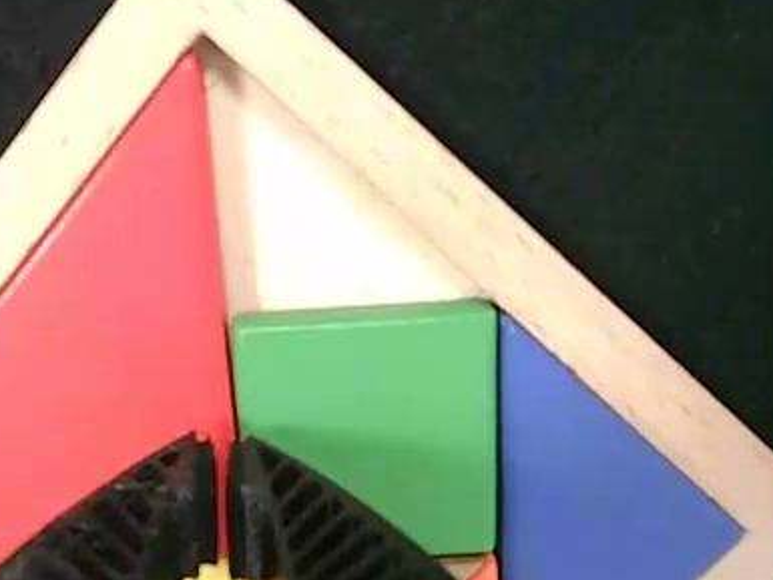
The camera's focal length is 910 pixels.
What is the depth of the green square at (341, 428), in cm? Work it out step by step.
Real span ~ 3.6 cm
Opposite edges: (239, 428), (496, 428)
Span in pixels = 496 - 239 = 257 px
Depth = focal length * real span / span in pixels = 910 * 3.6 / 257 = 12.7 cm
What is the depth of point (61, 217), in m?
0.12
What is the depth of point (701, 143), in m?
0.13
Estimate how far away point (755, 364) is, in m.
0.13
